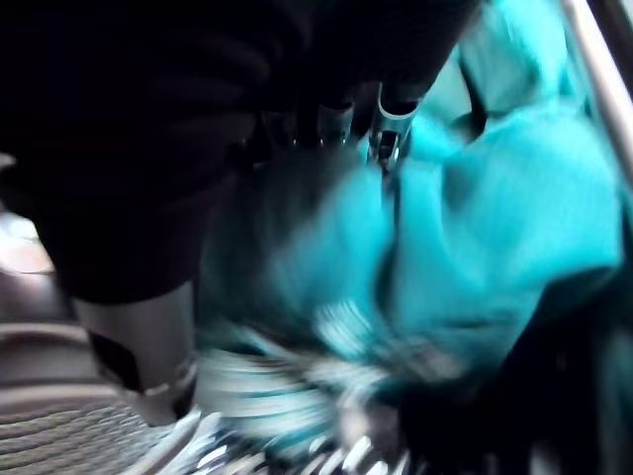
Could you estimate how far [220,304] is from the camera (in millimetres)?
133

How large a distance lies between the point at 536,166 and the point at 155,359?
111mm

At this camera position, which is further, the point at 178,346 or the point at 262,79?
the point at 178,346

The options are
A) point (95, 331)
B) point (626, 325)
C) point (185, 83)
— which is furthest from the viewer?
point (626, 325)

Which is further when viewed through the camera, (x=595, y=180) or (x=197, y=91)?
(x=595, y=180)

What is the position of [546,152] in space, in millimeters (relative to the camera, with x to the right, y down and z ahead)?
(69, -28, 88)

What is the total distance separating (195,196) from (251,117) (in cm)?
1.9

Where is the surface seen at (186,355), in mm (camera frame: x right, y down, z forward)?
(-30, 27, 81)

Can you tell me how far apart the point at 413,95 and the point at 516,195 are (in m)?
0.04

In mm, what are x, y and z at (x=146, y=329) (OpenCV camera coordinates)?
(-33, 16, 66)

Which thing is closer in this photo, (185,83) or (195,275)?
(185,83)

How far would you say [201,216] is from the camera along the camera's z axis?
0.209ft

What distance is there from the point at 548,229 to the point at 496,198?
0.052 feet

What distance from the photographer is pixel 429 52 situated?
7.2cm

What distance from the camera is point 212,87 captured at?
0.05 meters

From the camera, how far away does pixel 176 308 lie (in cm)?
7.0

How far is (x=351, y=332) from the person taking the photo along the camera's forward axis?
104 millimetres

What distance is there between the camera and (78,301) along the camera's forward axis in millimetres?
66

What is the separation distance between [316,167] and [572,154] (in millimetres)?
72

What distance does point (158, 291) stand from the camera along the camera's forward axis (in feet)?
0.21

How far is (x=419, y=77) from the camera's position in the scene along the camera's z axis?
0.263 ft

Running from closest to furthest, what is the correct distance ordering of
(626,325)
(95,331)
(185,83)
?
(185,83) < (95,331) < (626,325)
